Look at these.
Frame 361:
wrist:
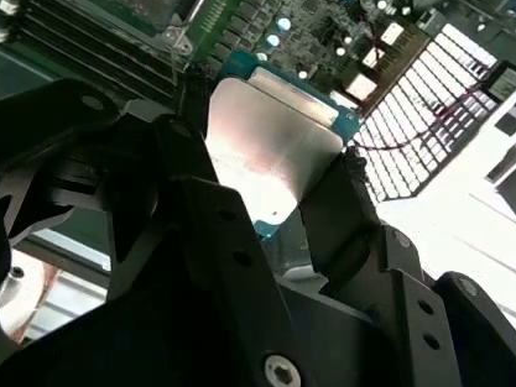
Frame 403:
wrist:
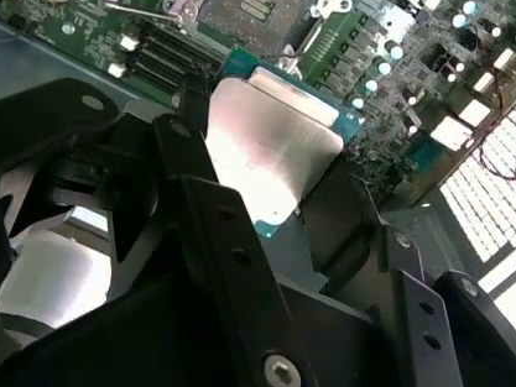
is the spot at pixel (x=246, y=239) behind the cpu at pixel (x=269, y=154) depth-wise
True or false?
False.
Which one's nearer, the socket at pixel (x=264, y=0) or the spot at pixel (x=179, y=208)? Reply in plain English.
Going with the spot at pixel (x=179, y=208).
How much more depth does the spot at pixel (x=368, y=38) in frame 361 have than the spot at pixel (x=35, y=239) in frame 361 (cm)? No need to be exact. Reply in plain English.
Around 10 cm deeper.
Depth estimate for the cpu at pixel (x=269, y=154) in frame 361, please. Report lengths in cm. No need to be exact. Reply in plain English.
15 cm from the camera.
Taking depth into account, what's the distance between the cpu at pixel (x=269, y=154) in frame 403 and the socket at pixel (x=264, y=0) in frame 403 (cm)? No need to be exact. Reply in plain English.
Somewhere around 19 cm.
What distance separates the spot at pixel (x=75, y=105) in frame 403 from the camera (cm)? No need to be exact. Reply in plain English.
It's 10 cm away.
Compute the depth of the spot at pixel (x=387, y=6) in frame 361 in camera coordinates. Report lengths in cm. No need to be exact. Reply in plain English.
Close to 30 cm.
